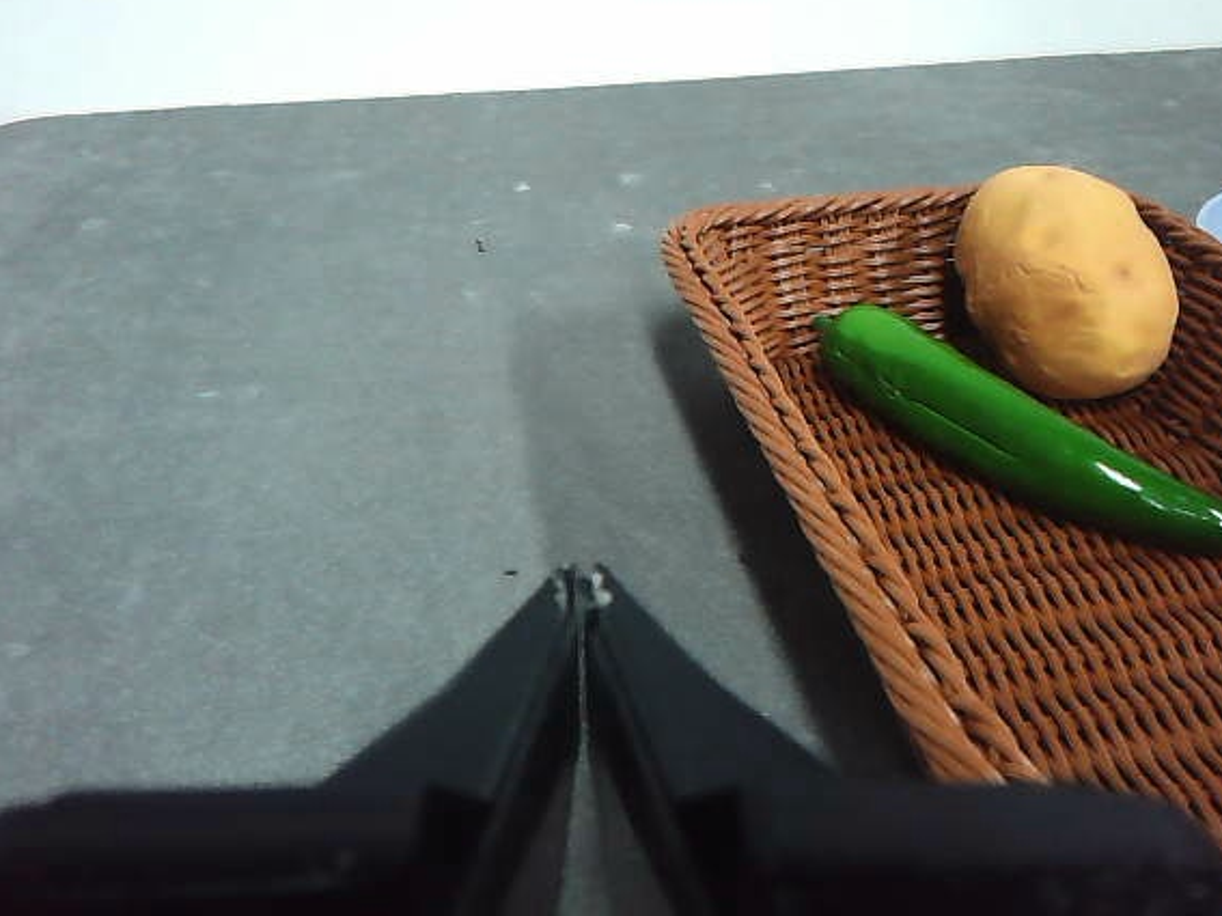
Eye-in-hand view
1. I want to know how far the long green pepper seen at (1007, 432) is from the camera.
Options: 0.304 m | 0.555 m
0.304 m
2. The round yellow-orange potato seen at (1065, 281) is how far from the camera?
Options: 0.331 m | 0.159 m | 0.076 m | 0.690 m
0.331 m
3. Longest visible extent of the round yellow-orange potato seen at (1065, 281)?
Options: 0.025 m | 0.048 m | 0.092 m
0.092 m
